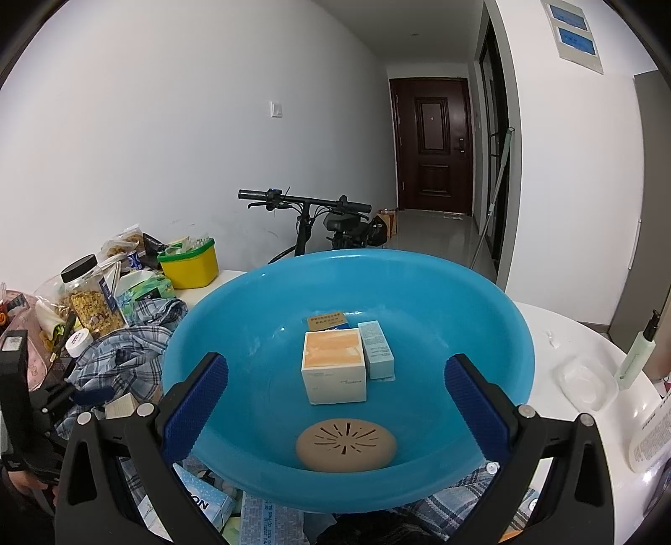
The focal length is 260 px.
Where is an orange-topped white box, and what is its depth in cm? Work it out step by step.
Pixel: (334, 369)
Endpoints: (301, 369), (365, 364)
Size in the image = sqrt((365 - 301)^2 + (369 - 364)^2) = 64 px
Actual size ≈ 5.8 cm
Distance from the camera = focal length * actual size / size in the image = 260 * 5.8 / 64 = 23.6 cm
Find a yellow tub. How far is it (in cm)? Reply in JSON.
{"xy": [191, 266], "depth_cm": 50.3}
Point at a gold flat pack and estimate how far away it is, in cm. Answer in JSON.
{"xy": [327, 322], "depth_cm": 35.4}
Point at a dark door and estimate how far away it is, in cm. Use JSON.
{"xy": [432, 143], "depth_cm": 323.7}
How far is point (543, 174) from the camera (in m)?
0.902
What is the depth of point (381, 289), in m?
0.362
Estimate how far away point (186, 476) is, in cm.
12.3
